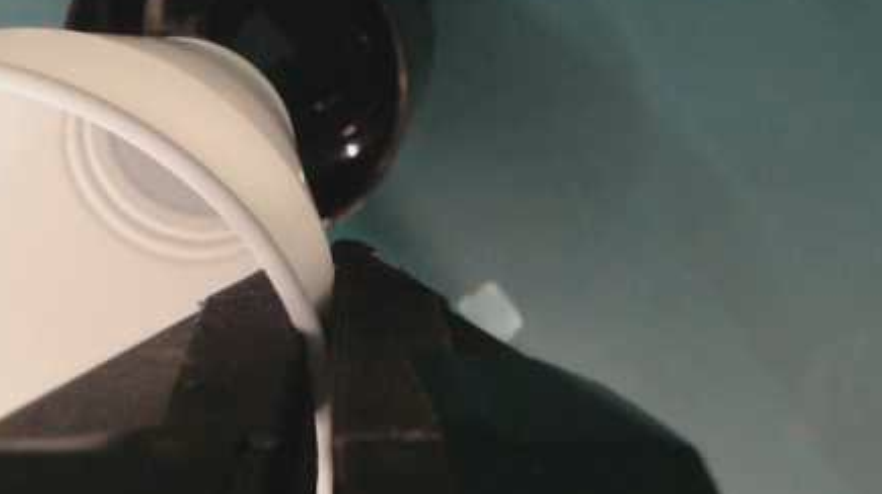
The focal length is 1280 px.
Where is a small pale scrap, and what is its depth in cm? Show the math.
Position in the image: (485, 306)
Endpoints: (471, 291), (514, 334)
Span in the image = √((514 - 471)² + (334 - 291)²) = 61 px
Actual span ≈ 1.6 cm
Depth = focal length · actual span / span in the image = 1280 · 1.6 / 61 = 33.6 cm
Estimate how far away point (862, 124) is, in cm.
30.2
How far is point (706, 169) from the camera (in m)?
0.31
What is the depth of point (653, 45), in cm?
30.2
